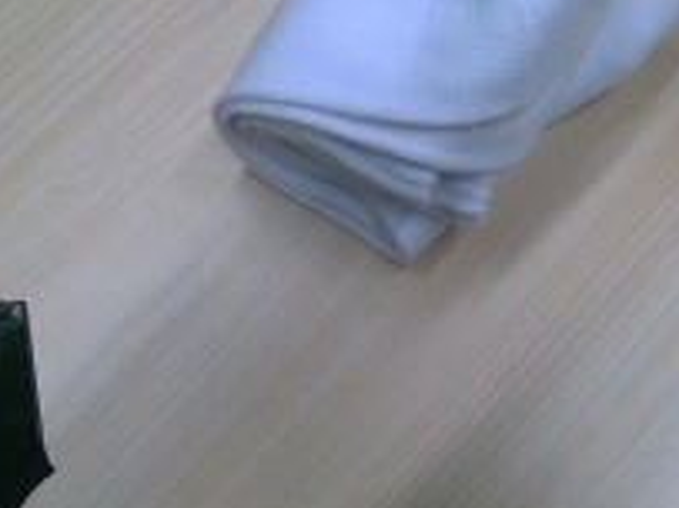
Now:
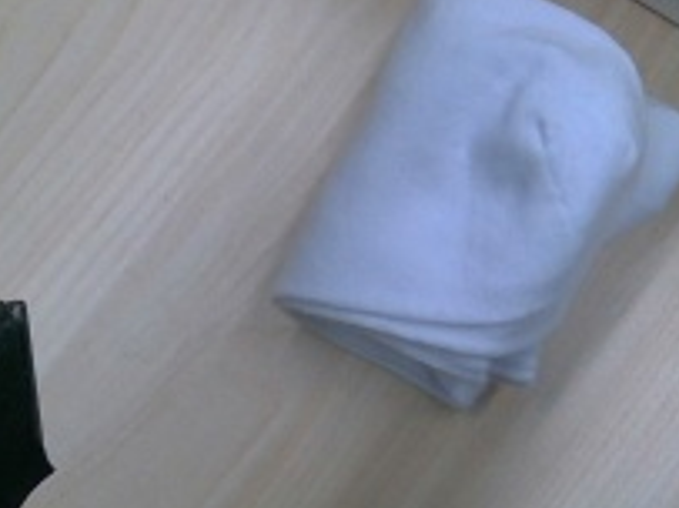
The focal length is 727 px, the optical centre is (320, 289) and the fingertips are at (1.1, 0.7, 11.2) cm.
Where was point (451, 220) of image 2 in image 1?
[408, 23]
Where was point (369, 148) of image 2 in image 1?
out of view
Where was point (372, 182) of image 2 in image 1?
out of view
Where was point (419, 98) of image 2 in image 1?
out of view
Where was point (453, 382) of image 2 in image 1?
[398, 219]
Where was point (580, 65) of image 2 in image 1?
out of view
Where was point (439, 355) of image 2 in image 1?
[381, 165]
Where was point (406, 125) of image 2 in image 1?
out of view
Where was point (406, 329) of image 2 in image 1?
[348, 128]
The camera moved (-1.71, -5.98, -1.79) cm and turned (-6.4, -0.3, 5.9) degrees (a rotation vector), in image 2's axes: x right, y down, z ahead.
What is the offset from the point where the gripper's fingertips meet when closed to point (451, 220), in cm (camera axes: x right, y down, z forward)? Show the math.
Match in image 1: (408, 23)
Lens distortion: small
Without the rotation = (408, 23) rotated by (6.4, 0.3, -5.9) degrees = (383, -82)
Disparity in y = -82 - 220 = -302 px
Pixels from centre = -82 - 289 = -371 px
Depth = (focal length * move down - pixels from centre * move ahead) / disparity = (727 * (-5.98) - (-371) * (-1.79)) / (-302) = (-4347.46 - 664.09) / (-302) = -5011.55 / (-302) = 16.6 cm
Right of the camera = (x - centre x) * depth / focal length = (451 - 320) * 16.6 / 727 = 3.0 cm
Down from the camera = (y - centre y) * depth / focal length = (220 - 289) * 16.6 / 727 = -1.6 cm
From the fingertips = (right, down, depth) - fingertips = (3.0, -1.6, 16.6) - (1.1, 0.7, 11.2) = (1.9, -2.3, 5.4) cm
Between the fingers? no
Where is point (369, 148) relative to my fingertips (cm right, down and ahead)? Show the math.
Match in image 1: out of view, so can't triangulate
Depth: about 17.1 cm
Right of the camera = (x - centre x) * depth / focal length = (369 - 320) * 17.1 / 727 = 1.2 cm
Down from the camera = (y - centre y) * depth / focal length = (148 - 289) * 17.1 / 727 = -3.3 cm
From the fingertips = (right, down, depth) - fingertips = (1.2, -3.3, 17.1) - (1.1, 0.7, 11.2) = (0.1, -4.0, 5.9) cm
Between the fingers? no
